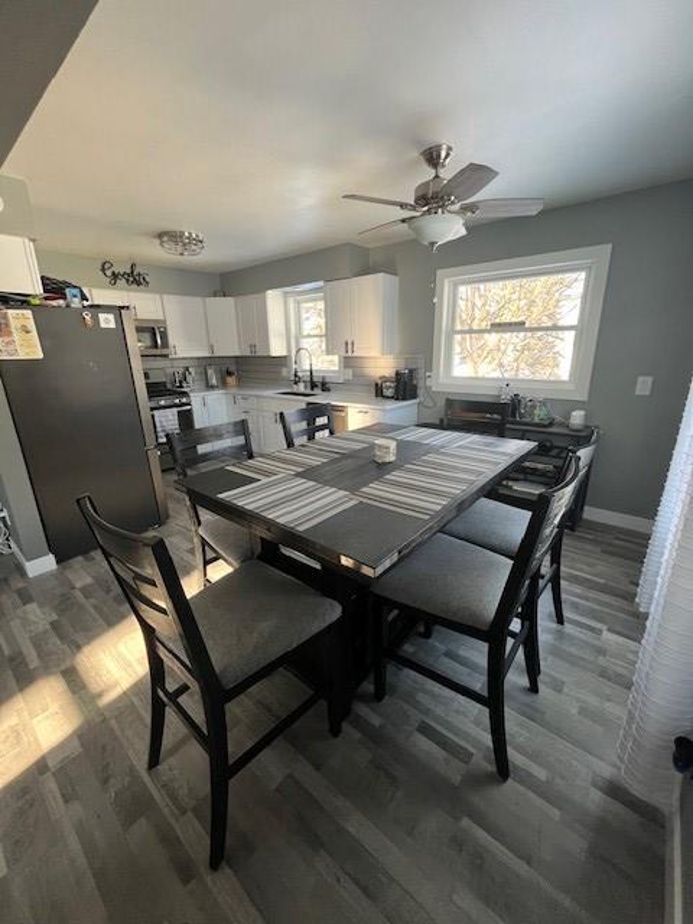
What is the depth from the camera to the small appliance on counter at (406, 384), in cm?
377.0
